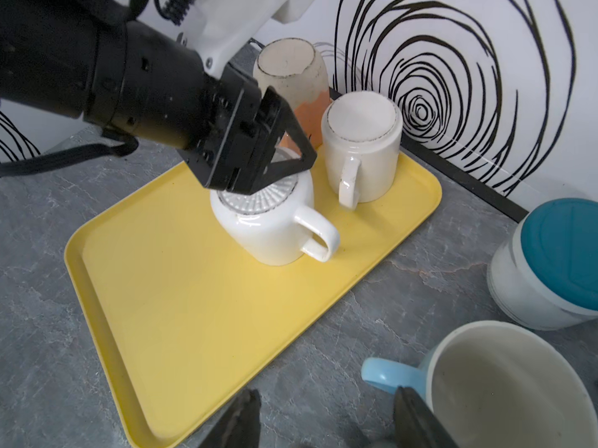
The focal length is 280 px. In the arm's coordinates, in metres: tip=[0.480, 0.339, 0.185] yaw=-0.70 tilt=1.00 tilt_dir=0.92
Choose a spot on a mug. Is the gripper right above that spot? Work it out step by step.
Mug: pixel (361, 121)
Where the gripper would land: (338, 410)
Gap right in the picture ≈ 0.034 m
Gap up in the picture ≈ 0.231 m
Picture right, in the arm's axes = (cos(yaw), sin(yaw)) = (cos(-0.70), sin(-0.70)) = (0.765, -0.644)
Picture up, in the arm's axes = (-sin(yaw), cos(yaw)) = (0.644, 0.765)
Move = gap right · picture right + gap up · picture up = 0.034 · (0.765, -0.644) + 0.231 · (0.644, 0.765) = (0.175, 0.155) m
Goal = tip + move = (0.480, 0.339) + (0.175, 0.155) = (0.655, 0.494) m
Distance to move = √(0.175² + 0.155²) = 0.234 m
Lined up (within 0.02 m)? 0.234 ≥ 0.02, so no
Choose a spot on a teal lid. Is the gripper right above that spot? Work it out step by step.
Teal lid: pixel (589, 254)
Where the gripper would land: (338, 410)
Gap right in the picture ≈ 0.186 m
Gap up in the picture ≈ 0.087 m
Picture right, in the arm's axes = (cos(yaw), sin(yaw)) = (cos(-0.70), sin(-0.70)) = (0.765, -0.644)
Picture up, in the arm's axes = (-sin(yaw), cos(yaw)) = (0.644, 0.765)
Move = gap right · picture right + gap up · picture up = 0.186 · (0.765, -0.644) + 0.087 · (0.644, 0.765) = (0.198, -0.053) m
Goal = tip + move = (0.480, 0.339) + (0.198, -0.053) = (0.678, 0.286) m
Distance to move = √(0.198² + (-0.053)²) = 0.205 m
Lined up (within 0.02 m)? 0.205 ≥ 0.02, so no
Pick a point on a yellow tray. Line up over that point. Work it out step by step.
Yellow tray: pixel (194, 313)
Where the gripper would land: (338, 410)
Gap right in the picture ≈ -0.144 m
Gap up in the picture ≈ 0.084 m
Picture right, in the arm's axes = (cos(yaw), sin(yaw)) = (cos(-0.70), sin(-0.70)) = (0.765, -0.644)
Picture up, in the arm's axes = (-sin(yaw), cos(yaw)) = (0.644, 0.765)
Move = gap right · picture right + gap up · picture up = -0.144 · (0.765, -0.644) + 0.084 · (0.644, 0.765) = (-0.056, 0.157) m
Goal = tip + move = (0.480, 0.339) + (-0.056, 0.157) = (0.424, 0.496) m
Distance to move = √((-0.056)² + 0.157²) = 0.167 m
Lined up already (within 0.02 m)? 0.167 ≥ 0.02, so no
